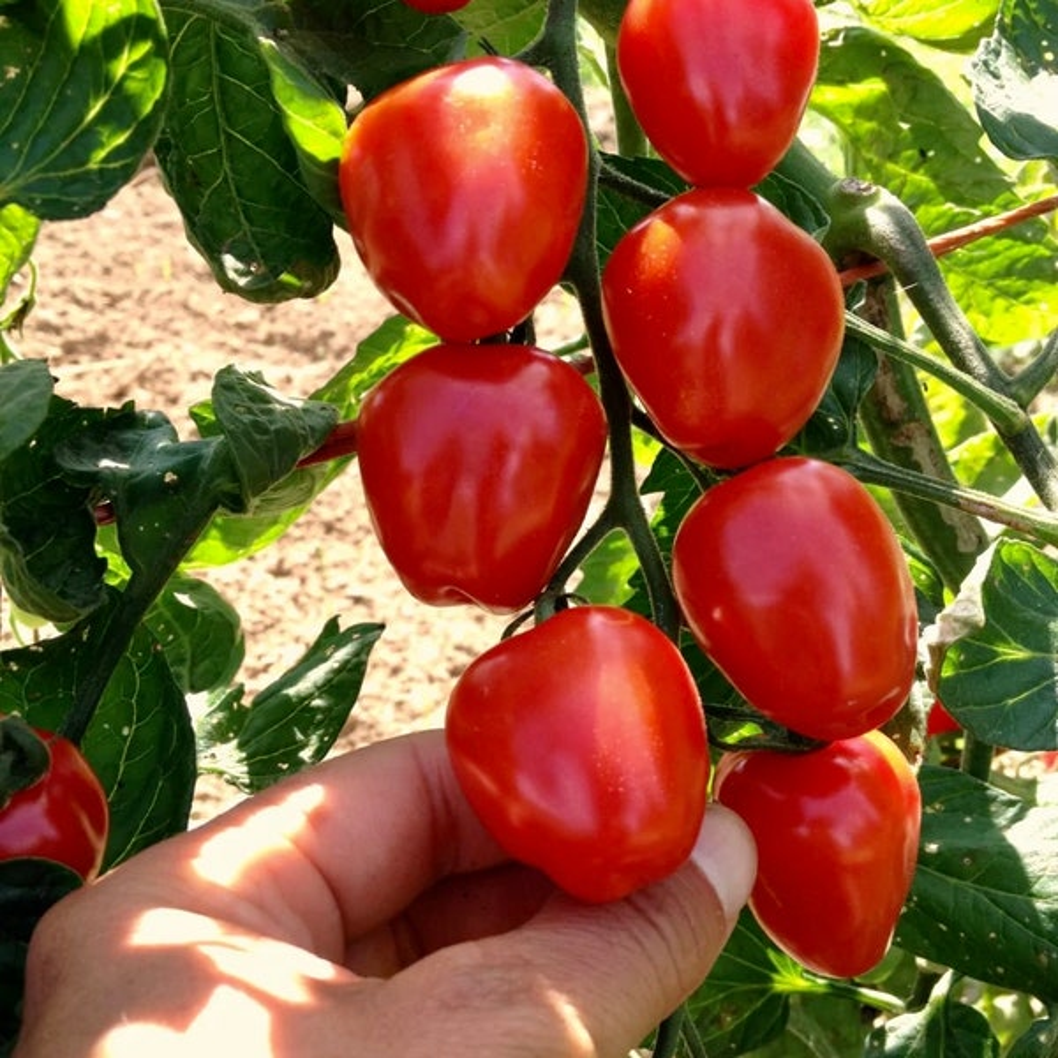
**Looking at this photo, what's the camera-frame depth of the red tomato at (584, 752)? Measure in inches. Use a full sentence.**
Seen from the camera, the red tomato at (584, 752) lies at a depth of 16.9 inches.

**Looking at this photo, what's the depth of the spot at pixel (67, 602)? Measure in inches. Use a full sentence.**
Seen from the camera, the spot at pixel (67, 602) lies at a depth of 19.4 inches.

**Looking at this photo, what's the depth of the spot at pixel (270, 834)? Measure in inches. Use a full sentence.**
Seen from the camera, the spot at pixel (270, 834) lies at a depth of 18.6 inches.

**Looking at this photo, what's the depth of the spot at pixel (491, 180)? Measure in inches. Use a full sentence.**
Seen from the camera, the spot at pixel (491, 180) lies at a depth of 17.0 inches.

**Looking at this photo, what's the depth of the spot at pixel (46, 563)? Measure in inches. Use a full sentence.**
Seen from the camera, the spot at pixel (46, 563) lies at a depth of 19.7 inches.

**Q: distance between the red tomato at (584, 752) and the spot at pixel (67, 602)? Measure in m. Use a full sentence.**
The 3D distance between the red tomato at (584, 752) and the spot at pixel (67, 602) comes to 0.121 metres.

